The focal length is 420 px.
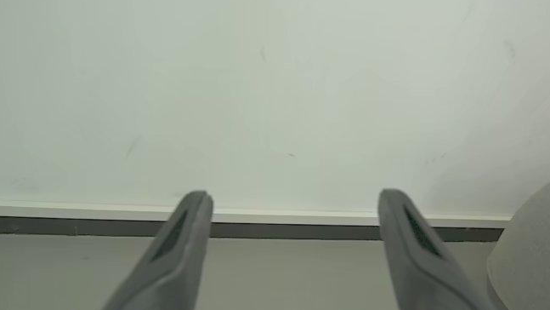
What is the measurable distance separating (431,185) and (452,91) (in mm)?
204

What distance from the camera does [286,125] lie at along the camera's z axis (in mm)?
733

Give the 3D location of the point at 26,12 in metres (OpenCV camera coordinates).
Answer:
(-0.349, -0.201, 0.592)

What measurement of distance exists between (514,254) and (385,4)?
43.7 cm

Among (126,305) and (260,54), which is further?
(260,54)

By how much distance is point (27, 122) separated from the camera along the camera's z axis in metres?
0.670

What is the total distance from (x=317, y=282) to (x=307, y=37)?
17.16 inches

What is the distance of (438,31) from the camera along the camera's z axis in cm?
68.1

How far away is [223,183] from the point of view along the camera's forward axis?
77.5 cm

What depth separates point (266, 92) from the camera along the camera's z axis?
697 mm

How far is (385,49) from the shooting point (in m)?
0.686

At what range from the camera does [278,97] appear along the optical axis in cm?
70.4

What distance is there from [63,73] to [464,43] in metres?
0.648

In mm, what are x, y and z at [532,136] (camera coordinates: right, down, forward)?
(518, -37, 815)

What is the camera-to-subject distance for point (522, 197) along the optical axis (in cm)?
90.0

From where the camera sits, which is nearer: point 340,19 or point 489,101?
point 340,19

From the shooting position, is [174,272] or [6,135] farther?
[6,135]

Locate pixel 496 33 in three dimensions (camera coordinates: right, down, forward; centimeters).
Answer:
(37.6, -20.5, 69.6)

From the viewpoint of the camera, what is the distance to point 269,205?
81.5cm

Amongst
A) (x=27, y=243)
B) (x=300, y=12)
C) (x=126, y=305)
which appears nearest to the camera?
(x=126, y=305)

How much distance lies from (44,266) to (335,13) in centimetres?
64.0

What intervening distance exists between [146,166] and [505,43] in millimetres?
658

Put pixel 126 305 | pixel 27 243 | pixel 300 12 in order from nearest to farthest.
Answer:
pixel 126 305
pixel 300 12
pixel 27 243
